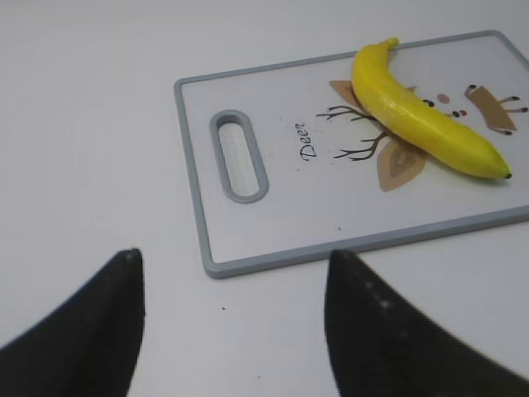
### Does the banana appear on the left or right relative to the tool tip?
right

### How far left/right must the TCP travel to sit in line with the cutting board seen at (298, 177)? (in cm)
right by 6.0

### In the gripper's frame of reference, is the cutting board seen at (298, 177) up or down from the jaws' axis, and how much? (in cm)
down by 9.3

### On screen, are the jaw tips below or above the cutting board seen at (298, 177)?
below

